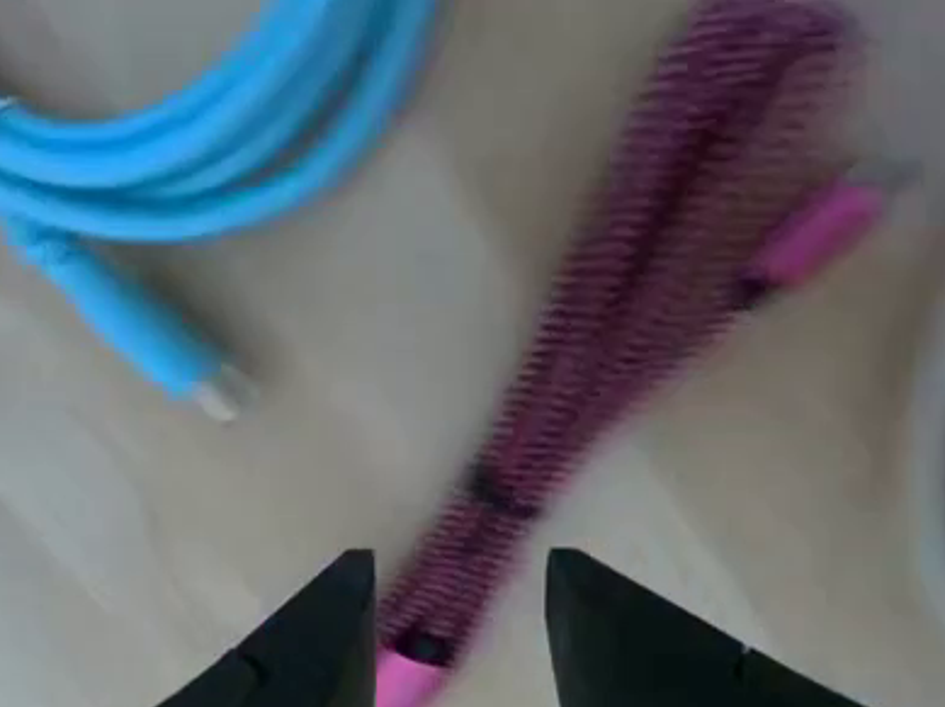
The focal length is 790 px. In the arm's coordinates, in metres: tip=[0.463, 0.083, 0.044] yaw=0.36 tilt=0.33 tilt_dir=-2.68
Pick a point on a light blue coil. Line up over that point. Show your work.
Light blue coil: at (173, 173)
Spot straight below the gripper: (508, 467)
Gap right in the image: about -0.058 m
Gap up in the image: about 0.051 m
Image right, in the arm's axes = (cos(yaw), sin(yaw)) = (cos(0.36), sin(0.36)) = (0.936, 0.352)
Image up, in the arm's axes = (-sin(yaw), cos(yaw)) = (-0.352, 0.936)
Move = gap right * image right + gap up * image up = -0.058 * (0.936, 0.352) + 0.051 * (-0.352, 0.936) = (-0.072, 0.027) m
Goal = tip + move = (0.463, 0.083) + (-0.072, 0.027) = (0.391, 0.110) m
Length of the move = sqrt((-0.072)^2 + 0.027^2) = 0.077 m
Lined up before moving (within 0.02 m)? 0.077 >= 0.02, so no
